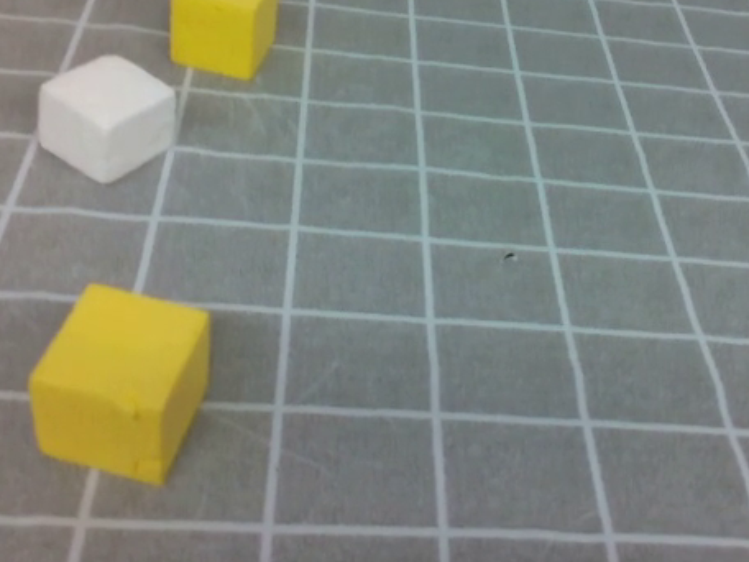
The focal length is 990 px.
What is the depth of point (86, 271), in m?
0.33
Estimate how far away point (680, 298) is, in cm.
37.5
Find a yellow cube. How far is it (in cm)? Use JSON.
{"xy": [119, 382], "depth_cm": 26.1}
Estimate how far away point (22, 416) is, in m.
0.29
